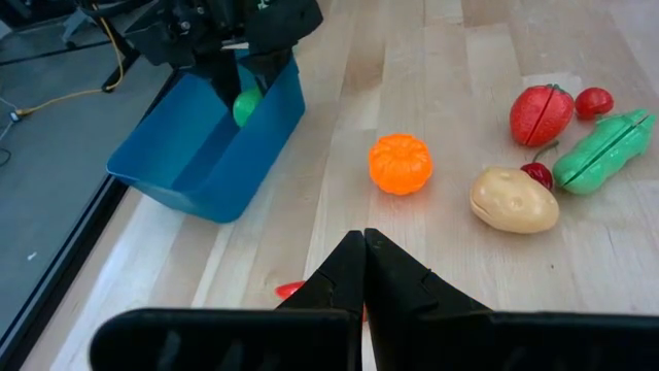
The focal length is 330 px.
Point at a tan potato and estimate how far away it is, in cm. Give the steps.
Location: (513, 204)
Opposite edges: (495, 228), (531, 179)
Size in the image = √((531 - 495)² + (228 - 179)²) = 61 px
True size ≈ 4.1 cm
Depth = focal length × true size / size in the image = 330 × 4.1 / 61 = 22.2 cm
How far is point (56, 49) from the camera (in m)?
3.234
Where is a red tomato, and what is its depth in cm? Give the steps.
Location: (593, 103)
Opposite edges: (594, 88), (594, 119)
Size in the image = 119 - 88 = 31 px
True size ≈ 2.5 cm
Depth = focal length × true size / size in the image = 330 × 2.5 / 31 = 26.6 cm
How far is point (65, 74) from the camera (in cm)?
287.4
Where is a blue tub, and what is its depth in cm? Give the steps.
Location: (193, 160)
Opposite edges: (167, 95), (274, 161)
Size in the image = √((274 - 167)² + (161 - 95)²) = 126 px
True size ≈ 13.8 cm
Depth = focal length × true size / size in the image = 330 × 13.8 / 126 = 36.1 cm
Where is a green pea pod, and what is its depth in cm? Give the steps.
Location: (619, 139)
Opposite edges: (592, 132), (620, 168)
Size in the image = √((620 - 592)² + (168 - 132)²) = 46 px
True size ≈ 3.1 cm
Depth = focal length × true size / size in the image = 330 × 3.1 / 46 = 22.2 cm
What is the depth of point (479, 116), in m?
0.312
